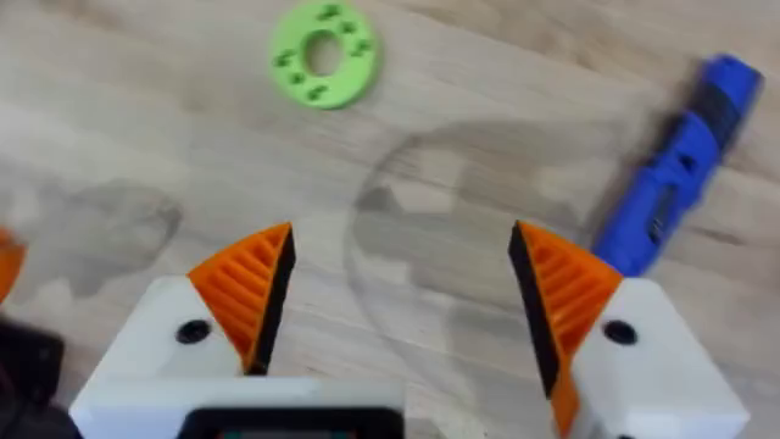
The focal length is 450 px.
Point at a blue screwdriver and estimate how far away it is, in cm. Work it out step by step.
Location: (670, 183)
Opposite edges: (655, 150), (705, 182)
Span in pixels = √((705 - 655)² + (182 - 150)²) = 59 px
Actual span ≈ 4.5 cm
Depth = focal length × actual span / span in pixels = 450 × 4.5 / 59 = 34.3 cm
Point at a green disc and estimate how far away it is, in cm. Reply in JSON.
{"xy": [324, 54], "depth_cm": 38.6}
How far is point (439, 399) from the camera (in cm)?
42.7
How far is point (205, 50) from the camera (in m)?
0.39
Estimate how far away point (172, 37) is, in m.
0.39
